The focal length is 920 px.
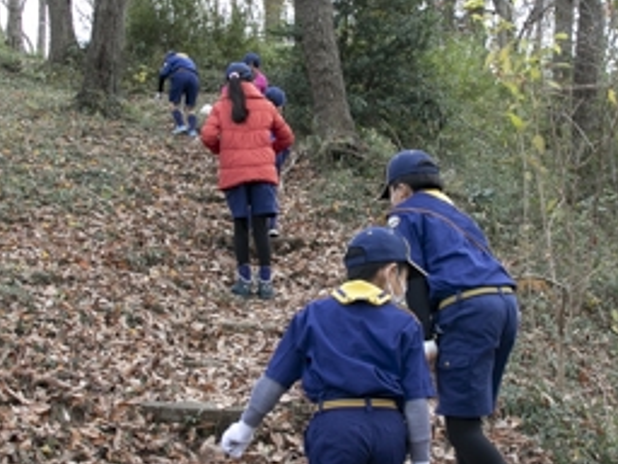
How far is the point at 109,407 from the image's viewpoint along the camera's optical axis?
593 centimetres

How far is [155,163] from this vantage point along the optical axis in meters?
11.7

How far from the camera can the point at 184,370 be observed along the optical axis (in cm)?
674

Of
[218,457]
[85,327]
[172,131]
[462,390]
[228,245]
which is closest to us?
[462,390]

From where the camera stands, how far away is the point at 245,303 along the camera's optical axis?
819cm

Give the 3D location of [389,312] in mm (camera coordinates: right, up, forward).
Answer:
(328, -327, 3699)

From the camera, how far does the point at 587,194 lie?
11785mm

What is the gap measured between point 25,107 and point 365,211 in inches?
252

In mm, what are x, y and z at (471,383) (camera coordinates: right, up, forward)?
(780, -721, 4367)

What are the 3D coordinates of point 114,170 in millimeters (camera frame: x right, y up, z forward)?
(-2306, 732, 10958)

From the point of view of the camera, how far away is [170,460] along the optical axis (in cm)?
563

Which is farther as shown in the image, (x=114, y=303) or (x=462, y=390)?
(x=114, y=303)

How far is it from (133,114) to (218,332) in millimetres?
7401

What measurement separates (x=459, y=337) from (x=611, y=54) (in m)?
5.64

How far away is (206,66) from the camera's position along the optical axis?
1839 cm

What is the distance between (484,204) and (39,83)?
10.4 m

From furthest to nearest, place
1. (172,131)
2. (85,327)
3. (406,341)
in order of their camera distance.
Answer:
1. (172,131)
2. (85,327)
3. (406,341)

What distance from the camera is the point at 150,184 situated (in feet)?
35.5

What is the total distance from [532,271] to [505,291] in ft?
14.7

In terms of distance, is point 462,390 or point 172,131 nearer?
point 462,390

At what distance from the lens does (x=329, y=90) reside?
11778 mm

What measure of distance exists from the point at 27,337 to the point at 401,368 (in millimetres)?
3706

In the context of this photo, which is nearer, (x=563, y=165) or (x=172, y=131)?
(x=563, y=165)
